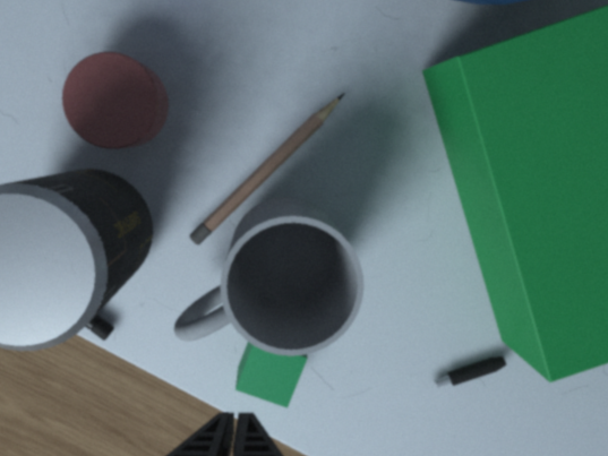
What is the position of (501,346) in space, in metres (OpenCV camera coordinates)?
(0.128, 0.077, 0.373)

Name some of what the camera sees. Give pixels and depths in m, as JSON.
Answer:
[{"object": "can", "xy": [40, 256], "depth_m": 0.233}, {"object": "box", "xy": [554, 182], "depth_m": 0.291}, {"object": "block", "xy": [268, 375], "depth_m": 0.330}, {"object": "pencil", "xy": [263, 172], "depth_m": 0.335}, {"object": "plug", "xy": [471, 371], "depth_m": 0.365}, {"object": "mug", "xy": [282, 282], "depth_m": 0.351}]

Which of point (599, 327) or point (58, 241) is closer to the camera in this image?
point (58, 241)

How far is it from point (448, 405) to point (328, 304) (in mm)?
127

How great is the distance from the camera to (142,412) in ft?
4.21

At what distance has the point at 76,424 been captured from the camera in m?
1.28

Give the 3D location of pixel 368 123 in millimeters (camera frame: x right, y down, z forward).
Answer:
(39, -64, 343)

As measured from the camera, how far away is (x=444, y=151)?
34.9 centimetres

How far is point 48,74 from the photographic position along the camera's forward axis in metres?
0.33

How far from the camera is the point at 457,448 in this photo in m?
0.38

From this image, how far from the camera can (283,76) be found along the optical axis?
335mm

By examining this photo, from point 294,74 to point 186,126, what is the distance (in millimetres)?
73

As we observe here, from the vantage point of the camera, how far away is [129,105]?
0.979 feet

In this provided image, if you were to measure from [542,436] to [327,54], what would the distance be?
0.942ft

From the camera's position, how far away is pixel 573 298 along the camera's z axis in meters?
0.30

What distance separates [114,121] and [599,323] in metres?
0.28
